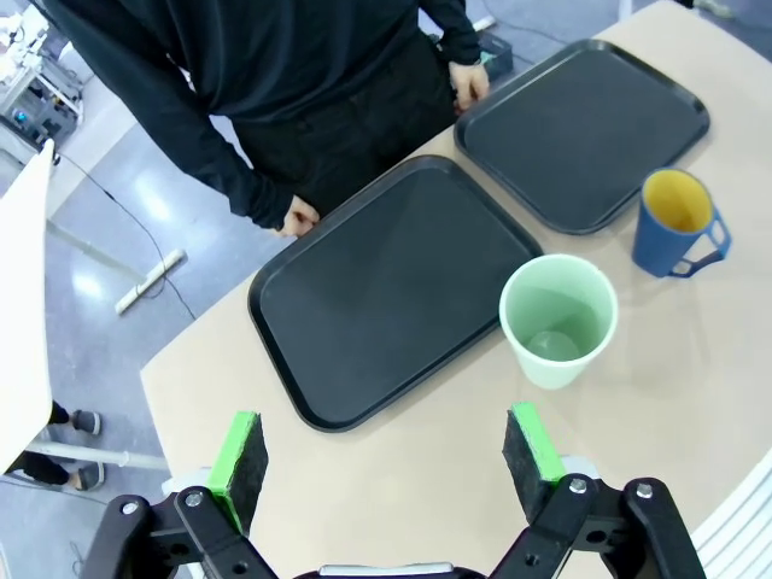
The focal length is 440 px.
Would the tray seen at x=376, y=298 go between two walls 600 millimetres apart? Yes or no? yes
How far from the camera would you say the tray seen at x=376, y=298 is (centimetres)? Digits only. 53.1
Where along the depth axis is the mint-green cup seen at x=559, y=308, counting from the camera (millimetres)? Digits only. 390
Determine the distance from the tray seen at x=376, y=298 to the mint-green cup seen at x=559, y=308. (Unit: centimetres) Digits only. 22.4
